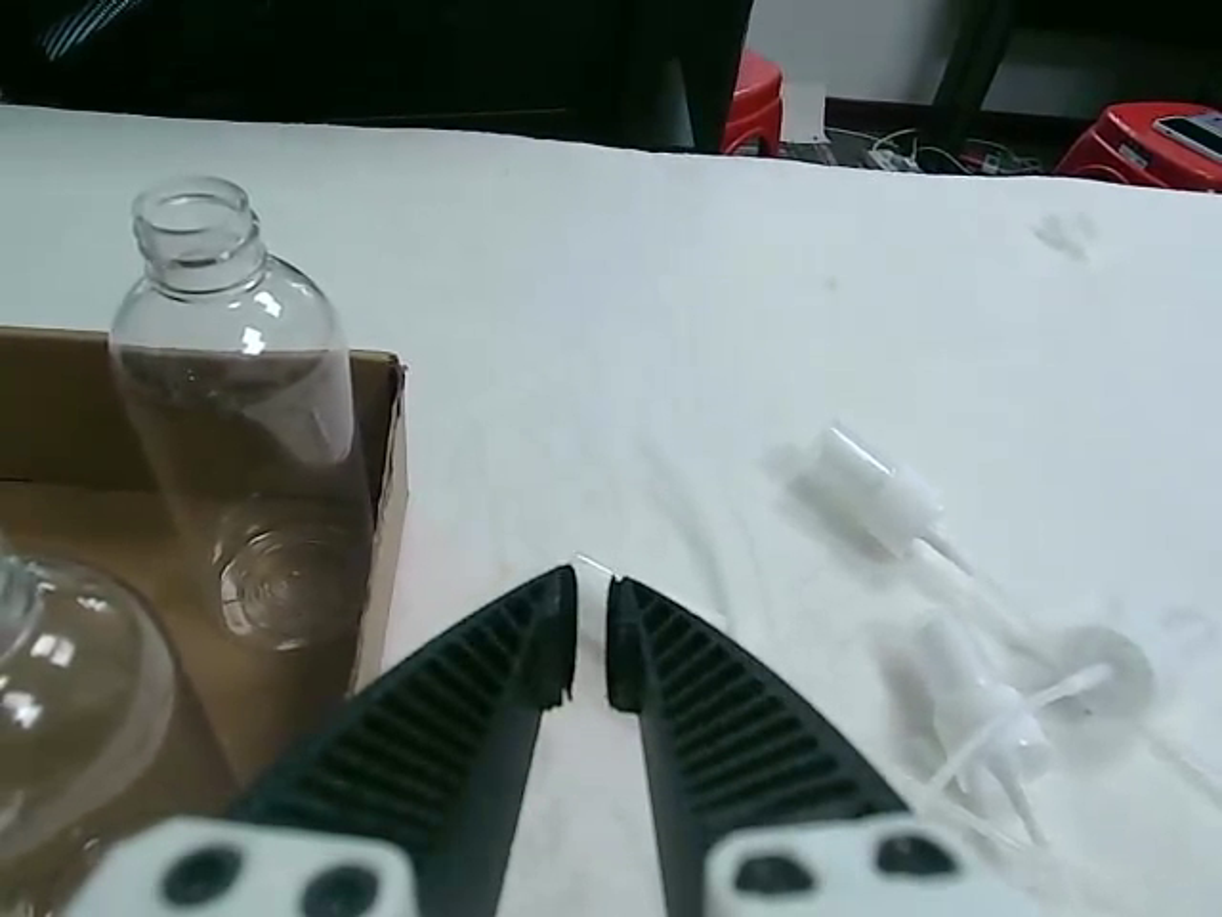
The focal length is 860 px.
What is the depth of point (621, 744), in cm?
20.5
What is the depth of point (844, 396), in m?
0.302
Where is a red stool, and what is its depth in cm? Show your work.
Position in the image: (753, 119)
Edges: (751, 140), (765, 57)
Size in the image = sqrt((765 - 751)**2 + (140 - 57)**2) = 84 px
Physical size ~ 12.8 cm
Depth = focal length * physical size / size in the image = 860 * 12.8 / 84 = 131.0 cm
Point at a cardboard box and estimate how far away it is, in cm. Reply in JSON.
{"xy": [79, 488], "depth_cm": 23.1}
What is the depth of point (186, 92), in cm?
52.1
